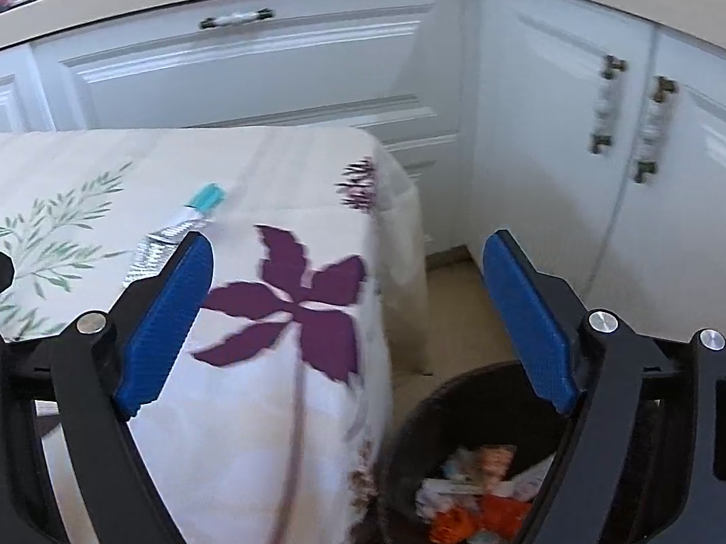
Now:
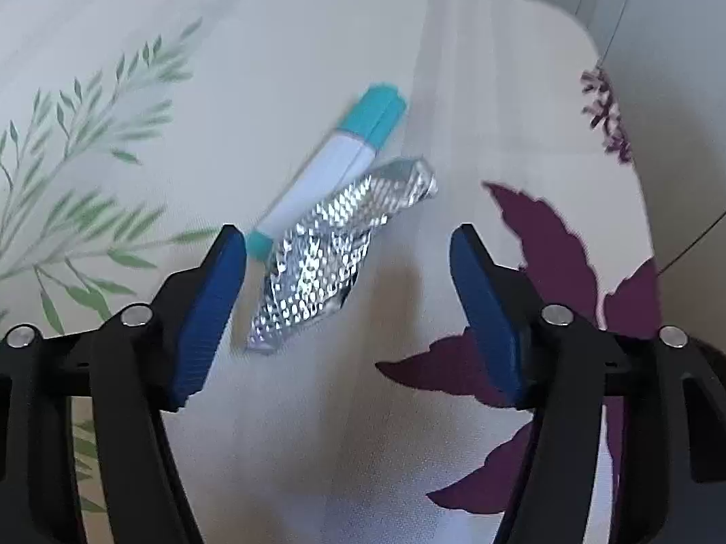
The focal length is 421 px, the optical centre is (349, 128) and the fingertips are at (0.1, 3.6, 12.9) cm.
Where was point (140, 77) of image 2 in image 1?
[95, 191]
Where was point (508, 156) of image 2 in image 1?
[275, 212]
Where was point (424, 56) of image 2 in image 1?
[247, 170]
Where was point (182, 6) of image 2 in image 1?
[121, 152]
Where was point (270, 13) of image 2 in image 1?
[170, 155]
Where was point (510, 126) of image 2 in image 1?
[284, 199]
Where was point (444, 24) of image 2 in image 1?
[268, 150]
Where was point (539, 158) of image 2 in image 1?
[293, 212]
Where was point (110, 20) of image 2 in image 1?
[78, 161]
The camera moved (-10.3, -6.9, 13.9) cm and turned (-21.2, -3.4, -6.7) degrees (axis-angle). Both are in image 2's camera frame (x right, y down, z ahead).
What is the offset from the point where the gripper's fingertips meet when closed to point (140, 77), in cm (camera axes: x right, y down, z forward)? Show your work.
Same point in image 1: (95, 191)
Lens distortion: too large to triangulate
Depth ≈ 20.8 cm
Right of the camera ≈ -11.4 cm
Down from the camera ≈ -2.7 cm
Offset = (right, down, depth) - fingertips = (-11.4, -2.7, 20.8) - (0.1, 3.6, 12.9) = (-11.5, -6.3, 7.9) cm
Between the fingers? no
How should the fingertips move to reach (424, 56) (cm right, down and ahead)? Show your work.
Same point in image 1: (247, 170)
Lens distortion: small
Without the rotation = (247, 170) rotated by (21.2, 3.4, 6.7) degrees = (275, 1)
Disparity in x = 275 - 424 = -149 px
Pixels from centre = 275 - 349 = -74 px
Depth = (focal length × move right - pixels from centre × move ahead) / disparity = (421 × (-10.3) - (-74) × 13.9) / (-149) = (-4336.3 - (-1028.6)) / (-149) = -3307.7 / (-149) = 22.2 cm
Right of the camera = (x - centre x) × depth / focal length = (424 - 349) × 22.2 / 421 = 4.0 cm
Down from the camera = (y - centre y) × depth / focal length = (56 - 128) × 22.2 / 421 = -3.8 cm
Offset = (right, down, depth) - fingertips = (4.0, -3.8, 22.2) - (0.1, 3.6, 12.9) = (3.9, -7.4, 9.3) cm
Between the fingers? no
